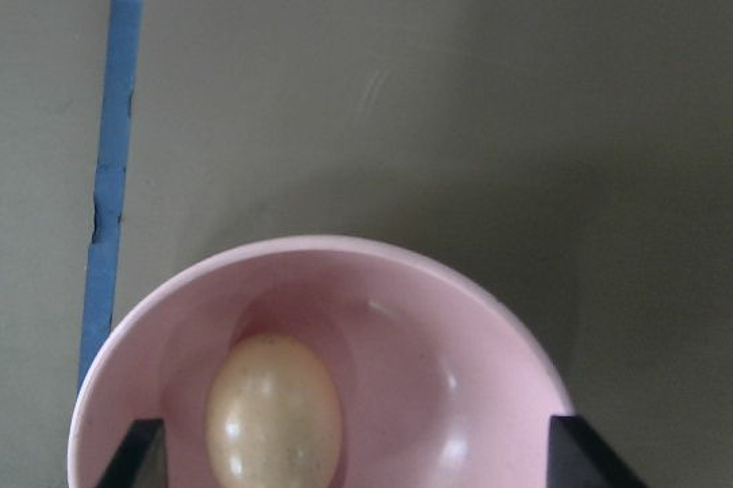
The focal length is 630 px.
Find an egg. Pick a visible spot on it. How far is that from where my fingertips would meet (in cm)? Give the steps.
Where the fingertips would meet: pixel (352, 432), depth: about 16.0 cm
Egg: pixel (275, 414), depth: about 18.5 cm
Forward = object depth - fingertip depth = 18.5 - 16.0 = 2.5 cm
Right of the fingertips: about -2.1 cm
Down from the fingertips: about 0.4 cm
Total distance = sqrt(forward^2 + right^2 + down^2) = sqrt(2.5^2 + (-2.1)^2 + 0.4^2) = 3.3 cm
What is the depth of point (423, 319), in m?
0.192
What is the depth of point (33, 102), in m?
0.207
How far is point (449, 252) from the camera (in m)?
0.207
